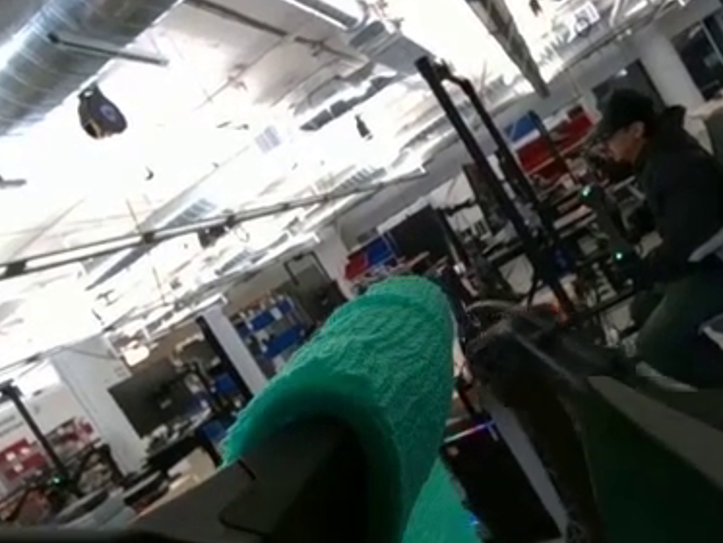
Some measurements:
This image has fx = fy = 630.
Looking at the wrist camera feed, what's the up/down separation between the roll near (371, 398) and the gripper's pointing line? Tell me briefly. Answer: Just 14 millimeters up.
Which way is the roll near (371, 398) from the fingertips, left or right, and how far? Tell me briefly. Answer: Probably 17 millimeters left.
